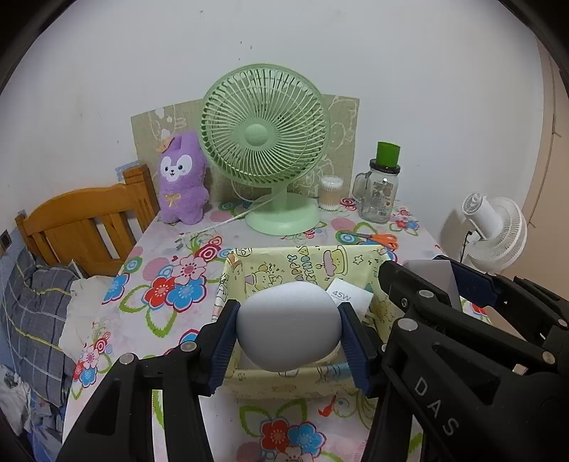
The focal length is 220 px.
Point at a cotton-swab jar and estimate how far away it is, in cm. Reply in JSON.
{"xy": [330, 185], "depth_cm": 49.0}
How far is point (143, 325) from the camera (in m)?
0.267
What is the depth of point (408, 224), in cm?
48.7
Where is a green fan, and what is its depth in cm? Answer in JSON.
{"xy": [265, 121], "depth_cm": 27.2}
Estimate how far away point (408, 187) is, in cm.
59.3
